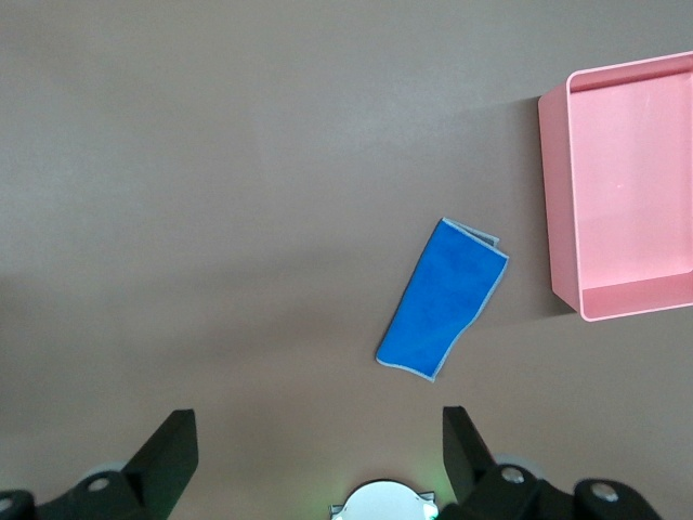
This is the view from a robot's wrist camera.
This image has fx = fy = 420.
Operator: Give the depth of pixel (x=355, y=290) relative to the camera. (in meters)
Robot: 0.659 m
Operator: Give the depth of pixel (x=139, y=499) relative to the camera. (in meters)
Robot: 0.108 m
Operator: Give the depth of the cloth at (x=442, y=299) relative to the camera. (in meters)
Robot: 0.650 m
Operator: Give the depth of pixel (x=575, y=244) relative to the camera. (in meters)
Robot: 0.542 m
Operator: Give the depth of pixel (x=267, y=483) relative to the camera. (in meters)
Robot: 0.729 m
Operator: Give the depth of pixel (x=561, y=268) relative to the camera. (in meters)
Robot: 0.605 m
